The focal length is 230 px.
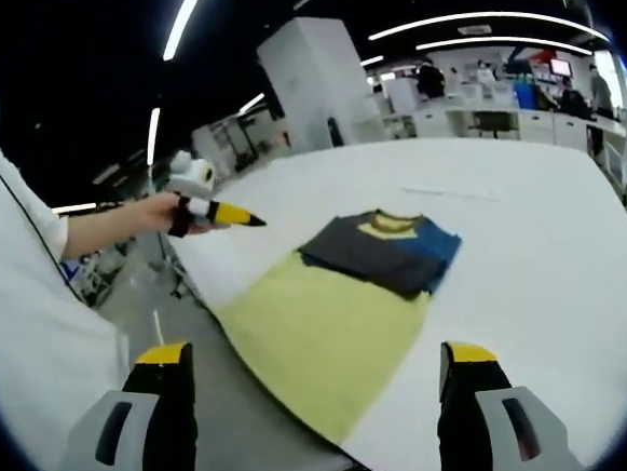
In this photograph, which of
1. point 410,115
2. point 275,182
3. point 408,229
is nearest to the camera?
point 408,229

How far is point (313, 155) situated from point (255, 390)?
1.529 m

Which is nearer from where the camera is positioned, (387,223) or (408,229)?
(408,229)

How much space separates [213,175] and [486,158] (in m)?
0.835

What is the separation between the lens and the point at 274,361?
1.010ft

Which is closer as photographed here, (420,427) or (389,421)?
(420,427)

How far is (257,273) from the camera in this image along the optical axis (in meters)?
0.538

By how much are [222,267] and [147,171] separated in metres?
5.543

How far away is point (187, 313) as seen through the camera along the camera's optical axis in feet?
1.683

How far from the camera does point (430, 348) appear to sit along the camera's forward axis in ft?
0.777

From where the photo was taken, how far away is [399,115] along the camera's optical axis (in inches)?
88.38

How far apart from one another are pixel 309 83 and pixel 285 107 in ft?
2.157

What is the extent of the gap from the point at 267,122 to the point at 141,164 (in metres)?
3.273

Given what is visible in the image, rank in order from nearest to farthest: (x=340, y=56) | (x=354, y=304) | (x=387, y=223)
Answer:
(x=354, y=304)
(x=387, y=223)
(x=340, y=56)

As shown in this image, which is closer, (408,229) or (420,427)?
(420,427)

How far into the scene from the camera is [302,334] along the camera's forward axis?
337 mm

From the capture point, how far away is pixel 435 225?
42.8 cm

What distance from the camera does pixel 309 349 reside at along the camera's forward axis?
0.308m

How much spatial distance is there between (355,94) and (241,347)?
11.092 ft

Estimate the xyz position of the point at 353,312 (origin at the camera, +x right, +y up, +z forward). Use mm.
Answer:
(62, -119, 336)

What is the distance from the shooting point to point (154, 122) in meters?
3.592

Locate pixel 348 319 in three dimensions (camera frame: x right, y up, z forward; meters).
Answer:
(0.053, -0.127, 0.330)

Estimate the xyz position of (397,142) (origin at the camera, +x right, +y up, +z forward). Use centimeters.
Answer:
(45.1, 50.9, 110.9)
